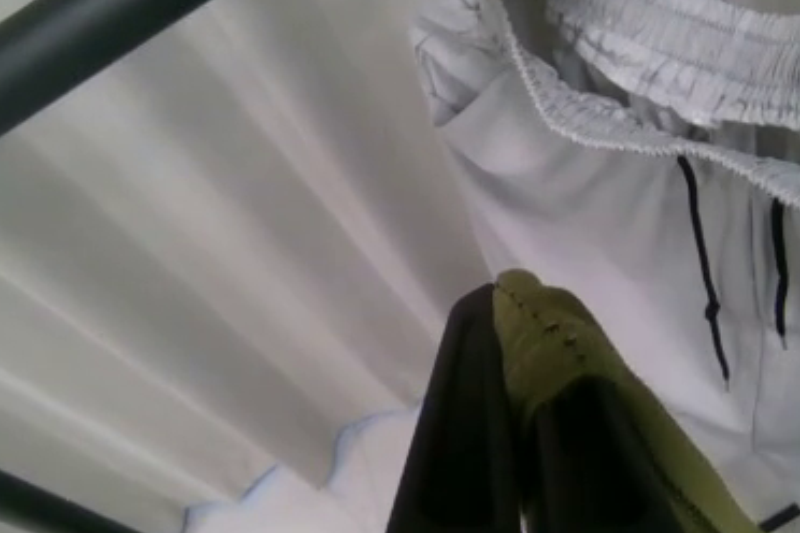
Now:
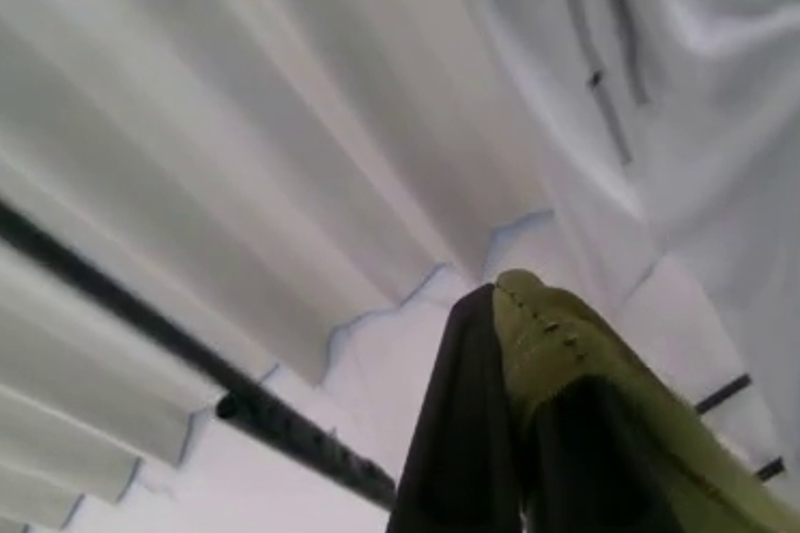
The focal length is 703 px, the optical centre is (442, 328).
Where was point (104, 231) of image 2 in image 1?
[105, 339]
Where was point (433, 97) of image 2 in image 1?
[458, 203]
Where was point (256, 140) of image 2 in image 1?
[271, 246]
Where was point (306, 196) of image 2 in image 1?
[320, 299]
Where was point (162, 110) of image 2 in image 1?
[173, 218]
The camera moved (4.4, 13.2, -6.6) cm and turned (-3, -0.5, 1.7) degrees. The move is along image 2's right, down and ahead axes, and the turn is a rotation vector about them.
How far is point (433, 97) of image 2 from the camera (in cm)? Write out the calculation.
In image 1: (458, 203)
Lens distortion: small
Corrected for the turn = (458, 203) rotated by (3, 0.5, -1.7) degrees = (460, 164)
Shift in y = 164 − 97 = 67 px
Pixels from centre = 164 − 328 = -164 px
Depth = (focal length × move down − pixels from centre × move ahead) / shift = (703 × 13.2 − (-164) × (-6.6)) / 67 = (9279.6 − 1082.4) / 67 = 8197.2 / 67 = 122.3 cm
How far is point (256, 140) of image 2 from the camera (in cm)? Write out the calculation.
In image 1: (271, 246)
Lens distortion: small
Corrected for the turn = (271, 246) rotated by (3, 0.5, -1.7) degrees = (273, 214)
Shift in y = 214 − 140 = 74 px
Pixels from centre = 214 − 328 = -114 px
Depth = (focal length × move down − pixels from centre × move ahead) / shift = (703 × 13.2 − (-114) × (-6.6)) / 74 = (9279.6 − 752.4) / 74 = 8527.2 / 74 = 115.2 cm
